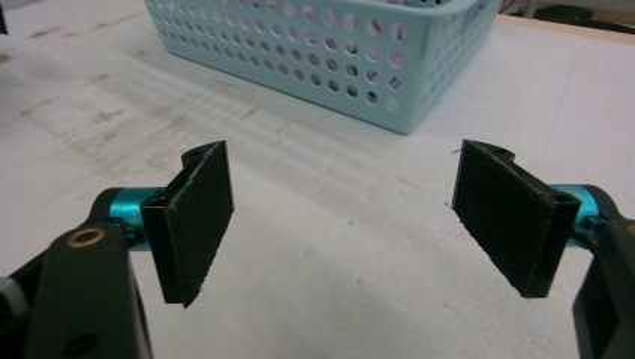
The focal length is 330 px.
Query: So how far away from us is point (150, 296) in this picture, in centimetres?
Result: 14.8 centimetres
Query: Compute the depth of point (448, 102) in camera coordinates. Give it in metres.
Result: 0.244 metres
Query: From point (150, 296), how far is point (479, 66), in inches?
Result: 11.7 inches
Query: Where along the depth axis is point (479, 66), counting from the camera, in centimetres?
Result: 27.9 centimetres
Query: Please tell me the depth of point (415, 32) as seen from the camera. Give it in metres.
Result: 0.165 metres
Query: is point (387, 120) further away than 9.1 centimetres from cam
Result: yes
